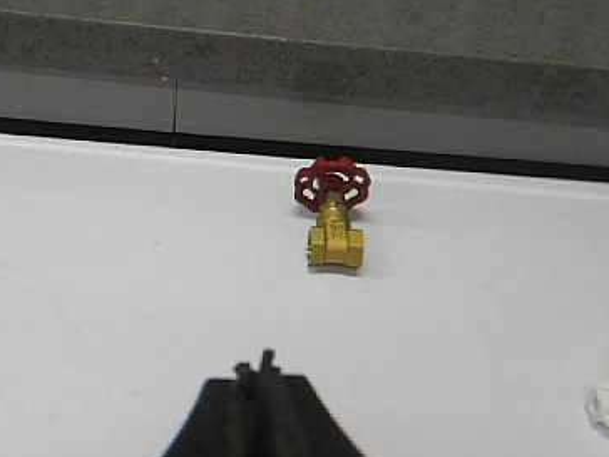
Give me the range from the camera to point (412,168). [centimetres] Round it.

about 64 cm

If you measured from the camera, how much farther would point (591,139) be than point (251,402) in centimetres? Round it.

about 51 cm

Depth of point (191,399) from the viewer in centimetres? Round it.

about 43 cm

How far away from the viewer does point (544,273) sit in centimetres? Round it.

about 55 cm

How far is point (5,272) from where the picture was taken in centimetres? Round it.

about 49 cm

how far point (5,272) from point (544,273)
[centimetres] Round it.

about 34 cm

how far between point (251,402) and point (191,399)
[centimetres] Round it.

about 32 cm

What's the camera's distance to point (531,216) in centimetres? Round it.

about 60 cm

